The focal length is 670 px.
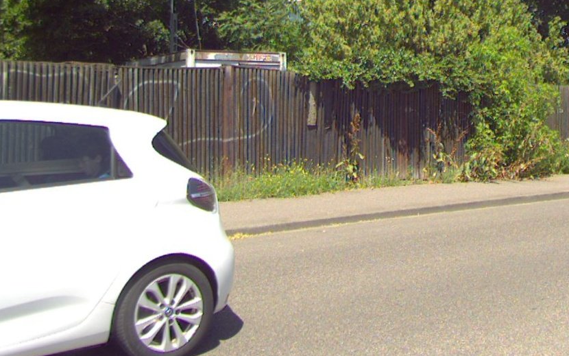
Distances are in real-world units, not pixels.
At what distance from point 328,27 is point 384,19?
1.79 metres

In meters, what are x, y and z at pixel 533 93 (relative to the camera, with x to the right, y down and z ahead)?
(5.43, -1.76, 14.42)

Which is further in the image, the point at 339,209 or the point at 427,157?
the point at 427,157

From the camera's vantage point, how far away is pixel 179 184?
423 cm

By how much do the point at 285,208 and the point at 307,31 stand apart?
8.60 meters

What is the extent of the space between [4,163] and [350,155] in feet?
28.5

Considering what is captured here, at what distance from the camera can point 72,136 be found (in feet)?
13.9

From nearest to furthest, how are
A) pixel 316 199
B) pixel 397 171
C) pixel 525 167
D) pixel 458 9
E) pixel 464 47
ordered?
pixel 316 199, pixel 397 171, pixel 525 167, pixel 458 9, pixel 464 47

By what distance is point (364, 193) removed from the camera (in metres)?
10.9

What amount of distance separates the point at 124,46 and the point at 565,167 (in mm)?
21081

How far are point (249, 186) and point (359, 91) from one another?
850 centimetres

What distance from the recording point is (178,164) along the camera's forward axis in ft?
16.5

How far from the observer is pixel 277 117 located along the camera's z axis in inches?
460

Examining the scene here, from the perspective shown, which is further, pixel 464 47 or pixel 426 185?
pixel 464 47

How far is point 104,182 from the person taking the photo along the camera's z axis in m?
4.03

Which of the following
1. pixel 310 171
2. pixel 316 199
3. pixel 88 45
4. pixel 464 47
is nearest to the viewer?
pixel 316 199

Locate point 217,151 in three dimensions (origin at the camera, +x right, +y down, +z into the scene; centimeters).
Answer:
(-45, -18, 465)

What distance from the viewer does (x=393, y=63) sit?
12695 mm

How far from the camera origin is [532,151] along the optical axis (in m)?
14.1

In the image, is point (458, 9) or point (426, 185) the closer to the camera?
point (426, 185)

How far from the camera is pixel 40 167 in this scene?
4.38 metres

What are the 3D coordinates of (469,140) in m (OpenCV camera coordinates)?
(4.03, -0.77, 14.54)

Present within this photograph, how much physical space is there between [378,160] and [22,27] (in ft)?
72.2
